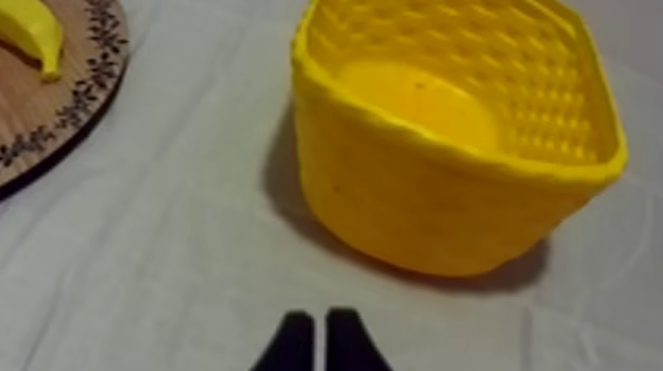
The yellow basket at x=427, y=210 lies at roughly 0.29 meters from the camera.
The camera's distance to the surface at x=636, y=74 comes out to 0.60 meters.
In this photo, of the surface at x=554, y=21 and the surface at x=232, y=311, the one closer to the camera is the surface at x=232, y=311.
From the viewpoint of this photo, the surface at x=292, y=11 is 0.49 meters away.
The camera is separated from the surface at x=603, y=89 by 0.34 meters.
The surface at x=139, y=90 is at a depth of 0.38 meters.
